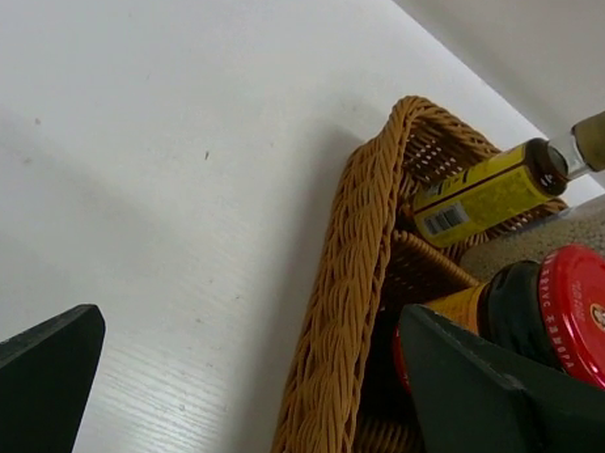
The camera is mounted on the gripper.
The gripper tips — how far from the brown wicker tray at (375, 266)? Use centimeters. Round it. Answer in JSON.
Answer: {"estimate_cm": 13}
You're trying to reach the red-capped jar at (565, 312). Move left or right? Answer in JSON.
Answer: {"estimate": "right"}
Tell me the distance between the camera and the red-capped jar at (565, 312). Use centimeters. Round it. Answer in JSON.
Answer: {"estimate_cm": 19}
